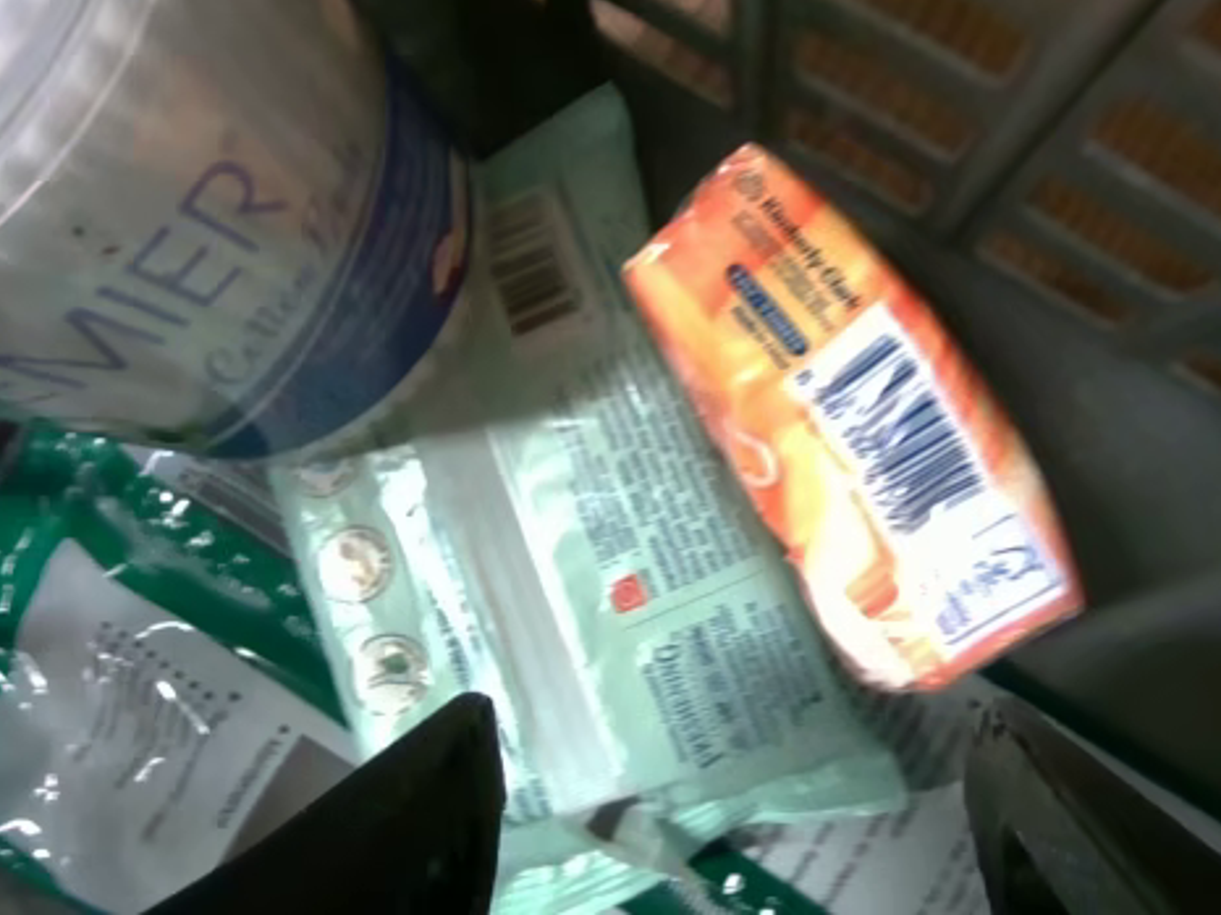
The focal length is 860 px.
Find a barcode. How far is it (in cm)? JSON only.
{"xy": [525, 263], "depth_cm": 14.6}
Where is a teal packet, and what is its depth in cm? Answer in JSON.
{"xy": [111, 727], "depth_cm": 15.9}
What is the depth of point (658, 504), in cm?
14.0
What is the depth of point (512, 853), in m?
0.138
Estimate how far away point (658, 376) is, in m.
0.142
